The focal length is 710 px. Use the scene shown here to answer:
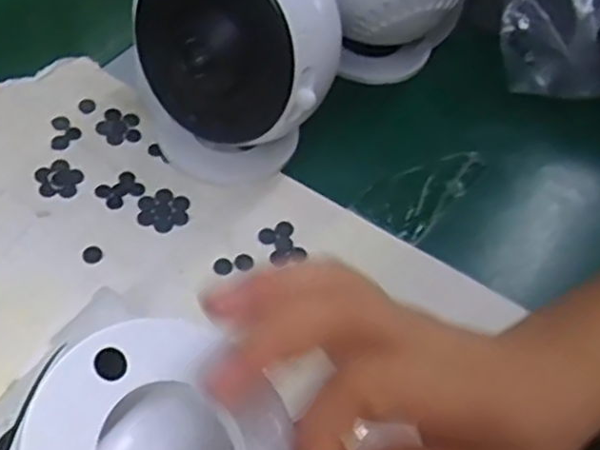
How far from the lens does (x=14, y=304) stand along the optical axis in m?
0.35

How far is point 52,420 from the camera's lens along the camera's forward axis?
0.613ft

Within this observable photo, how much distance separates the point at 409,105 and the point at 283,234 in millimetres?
156

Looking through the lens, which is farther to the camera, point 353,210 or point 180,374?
point 353,210

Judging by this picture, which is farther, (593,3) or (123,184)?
(593,3)

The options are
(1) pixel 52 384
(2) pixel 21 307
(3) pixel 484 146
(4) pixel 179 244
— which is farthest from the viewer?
(3) pixel 484 146

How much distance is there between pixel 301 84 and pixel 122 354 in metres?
0.19

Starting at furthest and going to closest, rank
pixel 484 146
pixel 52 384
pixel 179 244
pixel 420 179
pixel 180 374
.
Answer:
pixel 484 146
pixel 420 179
pixel 179 244
pixel 180 374
pixel 52 384

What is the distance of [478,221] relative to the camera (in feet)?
1.39

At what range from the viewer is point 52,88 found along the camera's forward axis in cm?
43.8

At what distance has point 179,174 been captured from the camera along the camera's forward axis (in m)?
0.42

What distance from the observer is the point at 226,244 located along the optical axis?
1.283ft

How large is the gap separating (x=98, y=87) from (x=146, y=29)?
0.288ft

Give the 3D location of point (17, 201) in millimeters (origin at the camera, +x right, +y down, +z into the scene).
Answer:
(-157, -13, 391)

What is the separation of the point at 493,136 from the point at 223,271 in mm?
219

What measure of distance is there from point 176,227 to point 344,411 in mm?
231

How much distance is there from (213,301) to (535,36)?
0.36 m

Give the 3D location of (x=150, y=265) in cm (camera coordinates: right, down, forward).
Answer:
(-8.0, 2.2, 37.7)

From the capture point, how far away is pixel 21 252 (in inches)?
14.52

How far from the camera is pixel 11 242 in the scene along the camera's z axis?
373 millimetres

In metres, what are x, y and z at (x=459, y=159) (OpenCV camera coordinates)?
(0.100, -0.041, 0.453)

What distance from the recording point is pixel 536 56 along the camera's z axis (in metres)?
0.48

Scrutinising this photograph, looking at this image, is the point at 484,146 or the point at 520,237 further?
the point at 484,146
